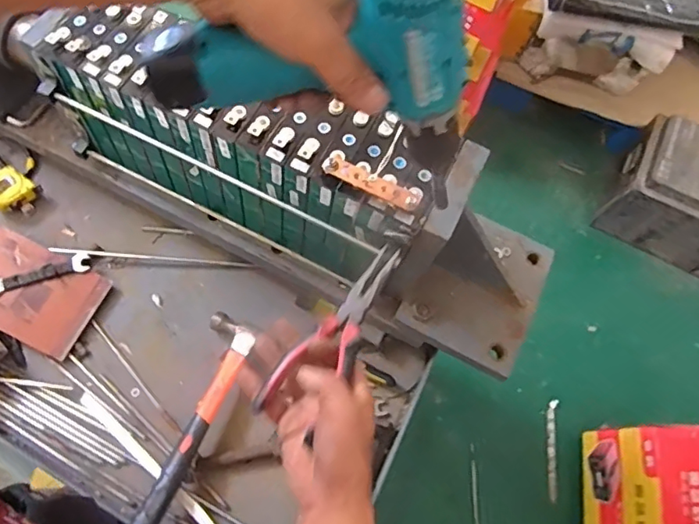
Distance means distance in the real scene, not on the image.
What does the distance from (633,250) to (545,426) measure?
633 mm

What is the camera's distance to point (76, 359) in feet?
2.44

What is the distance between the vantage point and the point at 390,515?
1.48 meters

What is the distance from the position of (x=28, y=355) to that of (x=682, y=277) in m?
1.74

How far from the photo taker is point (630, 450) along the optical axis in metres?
1.28

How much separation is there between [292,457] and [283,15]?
1.160 ft

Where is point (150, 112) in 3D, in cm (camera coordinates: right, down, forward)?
(-24.0, -17.8, 60.0)

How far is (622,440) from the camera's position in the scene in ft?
4.30

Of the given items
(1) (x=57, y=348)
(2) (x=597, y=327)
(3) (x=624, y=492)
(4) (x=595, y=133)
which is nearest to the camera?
(1) (x=57, y=348)

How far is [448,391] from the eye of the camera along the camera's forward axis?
59.27 inches

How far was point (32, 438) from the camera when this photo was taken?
2.296 ft

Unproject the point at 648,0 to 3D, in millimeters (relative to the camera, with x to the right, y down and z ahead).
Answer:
(789, -706, 1485)

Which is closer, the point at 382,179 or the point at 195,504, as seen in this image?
the point at 382,179

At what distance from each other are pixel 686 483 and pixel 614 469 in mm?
203

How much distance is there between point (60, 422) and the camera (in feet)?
2.34

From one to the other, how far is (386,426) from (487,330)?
0.19 m

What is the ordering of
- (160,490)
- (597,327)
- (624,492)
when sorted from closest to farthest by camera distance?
(160,490) < (624,492) < (597,327)

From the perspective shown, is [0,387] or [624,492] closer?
[0,387]

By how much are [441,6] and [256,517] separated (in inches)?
25.72

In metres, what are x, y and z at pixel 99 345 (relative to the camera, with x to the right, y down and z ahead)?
(-0.373, 0.124, 0.756)

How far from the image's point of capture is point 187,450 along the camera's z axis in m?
0.69

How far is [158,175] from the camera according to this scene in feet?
2.45

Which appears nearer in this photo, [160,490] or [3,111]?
[160,490]
